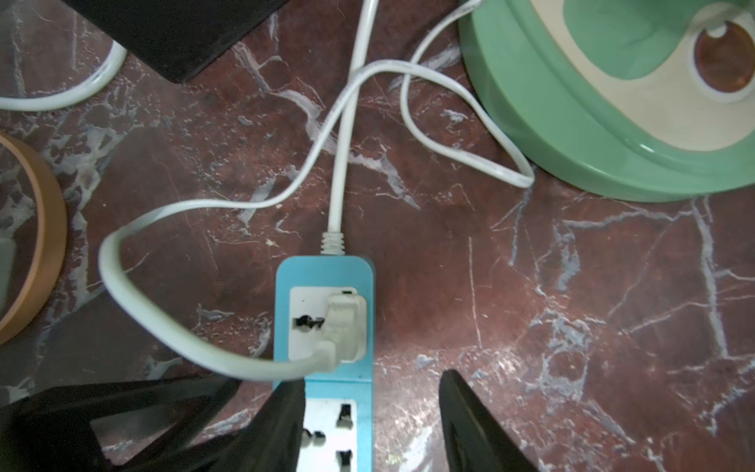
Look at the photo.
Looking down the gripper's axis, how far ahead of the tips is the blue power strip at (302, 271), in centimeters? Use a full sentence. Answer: In the gripper's forward direction, the gap from the tips to the blue power strip at (302, 271) measures 4.8 cm.
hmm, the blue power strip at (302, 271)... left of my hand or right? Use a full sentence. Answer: Relative to my fingers, the blue power strip at (302, 271) is on my left.
